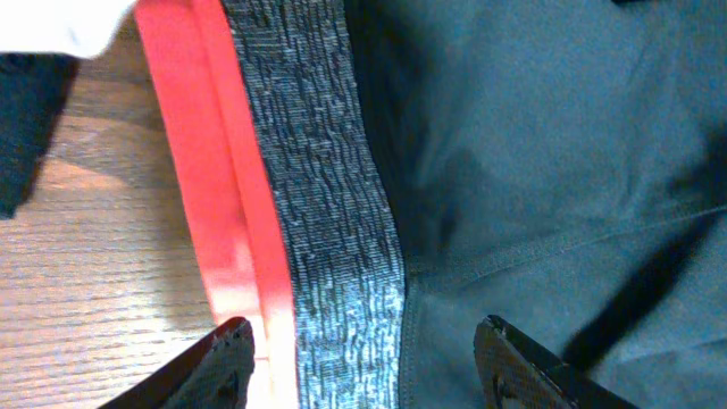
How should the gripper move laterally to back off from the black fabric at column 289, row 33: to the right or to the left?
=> right
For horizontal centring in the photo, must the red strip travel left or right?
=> right
